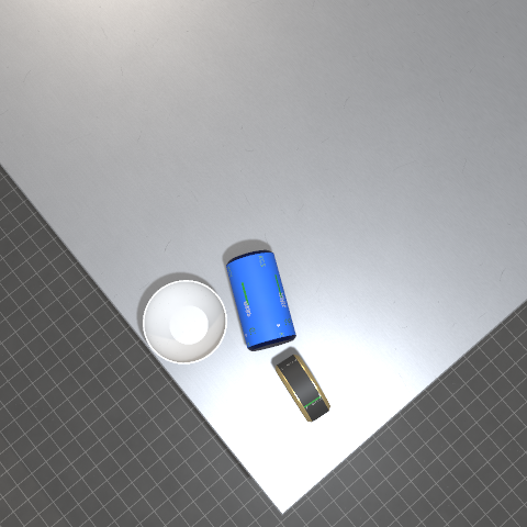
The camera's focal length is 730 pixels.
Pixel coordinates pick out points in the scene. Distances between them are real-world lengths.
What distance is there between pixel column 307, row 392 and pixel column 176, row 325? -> 21 cm
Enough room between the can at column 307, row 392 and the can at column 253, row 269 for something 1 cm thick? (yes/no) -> yes
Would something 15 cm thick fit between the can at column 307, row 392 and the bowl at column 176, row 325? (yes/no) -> no
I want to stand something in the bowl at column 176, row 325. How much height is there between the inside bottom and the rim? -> 4 cm
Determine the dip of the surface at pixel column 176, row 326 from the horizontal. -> 1°
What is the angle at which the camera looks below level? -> 79°
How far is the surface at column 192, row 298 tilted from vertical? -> 42°
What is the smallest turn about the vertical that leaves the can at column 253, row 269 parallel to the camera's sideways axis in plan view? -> 75°
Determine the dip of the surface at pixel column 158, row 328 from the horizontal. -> 51°
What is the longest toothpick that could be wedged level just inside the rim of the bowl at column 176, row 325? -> 11 cm
